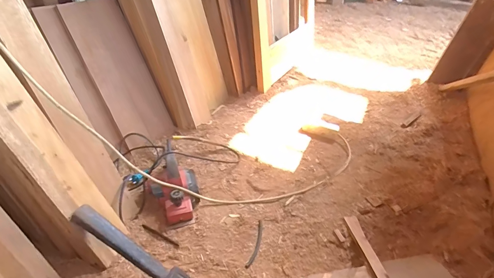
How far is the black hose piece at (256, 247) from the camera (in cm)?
88.0
